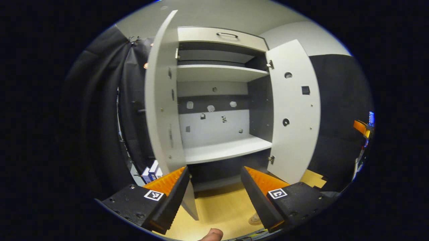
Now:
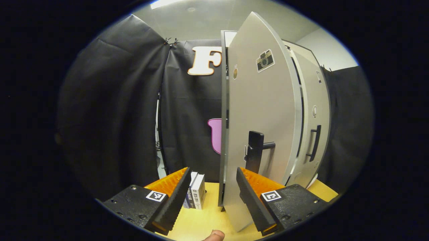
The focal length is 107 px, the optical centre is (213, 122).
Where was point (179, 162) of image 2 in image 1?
[143, 153]
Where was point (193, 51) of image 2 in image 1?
[151, 47]
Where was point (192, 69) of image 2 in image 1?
[147, 63]
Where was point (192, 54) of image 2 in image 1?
[149, 49]
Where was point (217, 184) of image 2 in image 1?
hidden
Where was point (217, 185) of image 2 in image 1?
hidden
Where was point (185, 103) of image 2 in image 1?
[141, 96]
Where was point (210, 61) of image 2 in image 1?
hidden
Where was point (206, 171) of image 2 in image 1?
hidden
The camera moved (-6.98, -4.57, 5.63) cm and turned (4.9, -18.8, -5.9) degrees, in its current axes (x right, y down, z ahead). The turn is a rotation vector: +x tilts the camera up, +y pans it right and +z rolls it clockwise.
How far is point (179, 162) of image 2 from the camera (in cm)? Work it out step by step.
Match in image 1: (143, 153)
Lens distortion: too large to triangulate
Depth by eye ≈ 70.1 cm
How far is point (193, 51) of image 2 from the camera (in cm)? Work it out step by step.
Match in image 1: (151, 47)
Lens distortion: too large to triangulate
Depth by eye ≈ 62.0 cm
